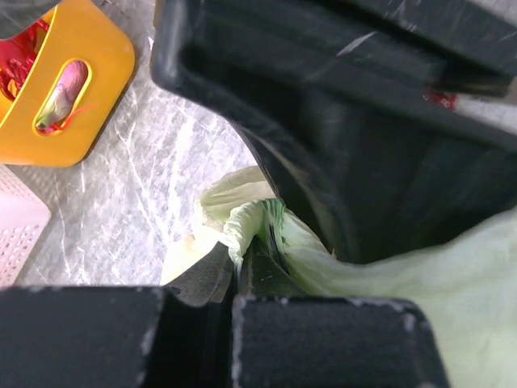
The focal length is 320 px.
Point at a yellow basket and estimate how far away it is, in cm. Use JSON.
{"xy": [81, 34], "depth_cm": 28.9}
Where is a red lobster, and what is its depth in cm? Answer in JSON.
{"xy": [18, 54], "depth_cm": 36.7}
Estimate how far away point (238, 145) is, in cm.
32.5
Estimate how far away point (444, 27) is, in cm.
6.7
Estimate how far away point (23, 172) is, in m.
0.43
